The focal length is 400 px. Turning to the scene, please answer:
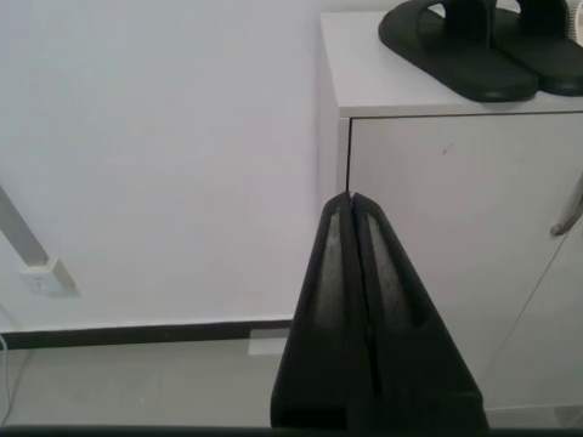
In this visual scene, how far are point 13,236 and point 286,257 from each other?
1.772 feet

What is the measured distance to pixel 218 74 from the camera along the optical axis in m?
0.628

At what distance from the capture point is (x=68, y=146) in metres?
0.700

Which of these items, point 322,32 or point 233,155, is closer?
point 322,32

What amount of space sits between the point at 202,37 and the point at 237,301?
0.612 metres

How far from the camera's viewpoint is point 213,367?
102.2 cm

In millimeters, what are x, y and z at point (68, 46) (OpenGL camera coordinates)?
(-326, 252, -599)

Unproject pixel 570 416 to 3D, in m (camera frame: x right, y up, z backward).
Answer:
(0.682, -0.487, -0.903)

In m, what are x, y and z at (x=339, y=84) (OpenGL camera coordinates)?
(0.044, 0.124, -0.363)

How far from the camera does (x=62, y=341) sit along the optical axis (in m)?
1.052

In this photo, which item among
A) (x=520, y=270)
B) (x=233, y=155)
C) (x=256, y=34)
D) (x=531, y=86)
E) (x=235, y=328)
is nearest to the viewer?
(x=531, y=86)

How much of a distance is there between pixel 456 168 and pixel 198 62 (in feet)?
1.410

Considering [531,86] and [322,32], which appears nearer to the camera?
[531,86]

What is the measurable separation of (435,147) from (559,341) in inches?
18.87

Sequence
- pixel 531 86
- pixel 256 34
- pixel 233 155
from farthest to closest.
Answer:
pixel 233 155 → pixel 256 34 → pixel 531 86

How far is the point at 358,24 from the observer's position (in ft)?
1.678

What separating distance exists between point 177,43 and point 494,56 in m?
0.442

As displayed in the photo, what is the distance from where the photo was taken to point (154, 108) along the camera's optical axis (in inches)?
25.95

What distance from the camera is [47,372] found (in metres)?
1.029

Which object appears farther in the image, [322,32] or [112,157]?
[112,157]

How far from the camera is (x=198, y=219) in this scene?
806 mm

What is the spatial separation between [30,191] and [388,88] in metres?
0.701

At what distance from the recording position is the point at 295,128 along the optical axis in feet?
2.221
